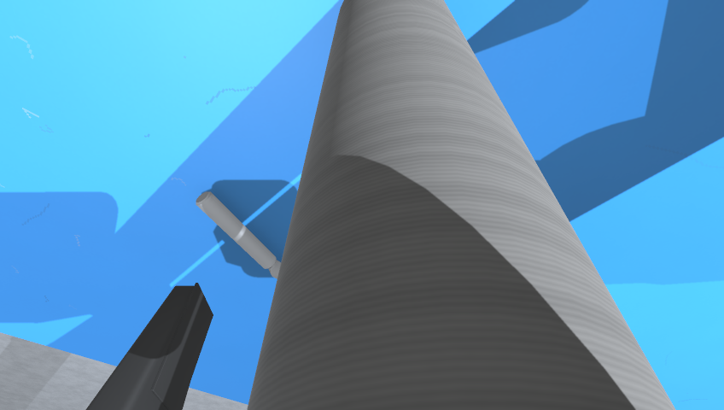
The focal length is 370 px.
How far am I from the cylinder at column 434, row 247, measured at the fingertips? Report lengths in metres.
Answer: 0.103 m
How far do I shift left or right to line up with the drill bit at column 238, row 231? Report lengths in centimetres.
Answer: left: 4.2 cm
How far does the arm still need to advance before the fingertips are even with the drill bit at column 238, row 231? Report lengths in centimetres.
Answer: 1.6 cm
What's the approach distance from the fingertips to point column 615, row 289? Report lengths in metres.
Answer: 0.018 m
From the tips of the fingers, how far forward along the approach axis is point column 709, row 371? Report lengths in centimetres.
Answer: 1.9 cm
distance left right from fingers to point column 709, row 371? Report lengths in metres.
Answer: right: 0.177 m
